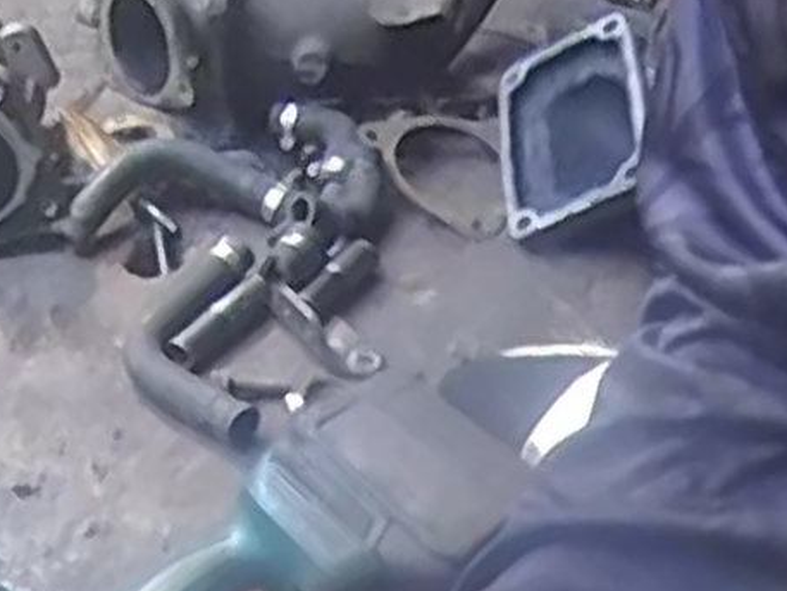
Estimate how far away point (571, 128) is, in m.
0.845
